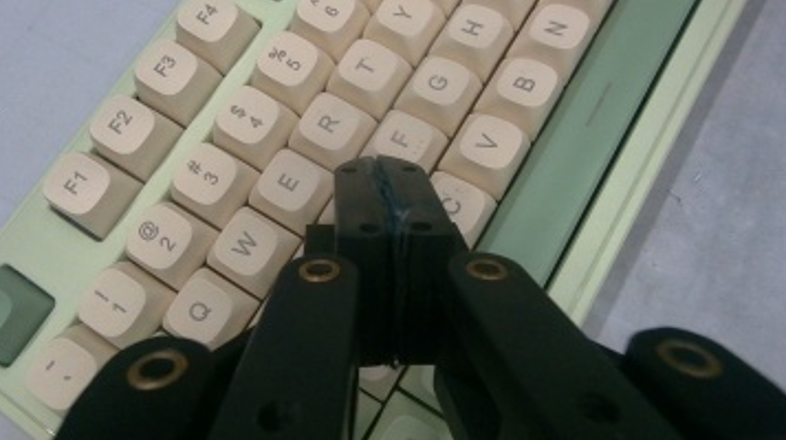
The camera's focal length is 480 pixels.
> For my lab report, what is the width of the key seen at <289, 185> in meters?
My estimate is 0.017 meters.
